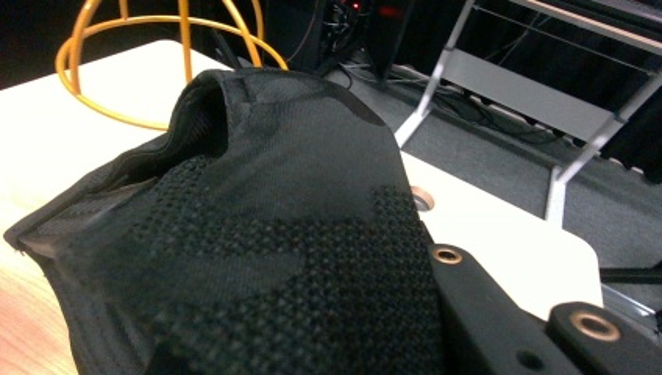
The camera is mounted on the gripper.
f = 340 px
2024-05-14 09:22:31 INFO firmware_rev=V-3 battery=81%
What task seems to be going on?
Handling a fabric item
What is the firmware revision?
The firmware revision is V-3.
Tell me the distance from the camera to the cap at <258, 235>.
The cap at <258, 235> sits about 0.067m away.
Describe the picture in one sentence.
A dark fabric item with a mesh section is close to the camera above a light table, with a curved wire frame behind it and a metal-legged desk in the background.
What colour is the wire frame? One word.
Orange
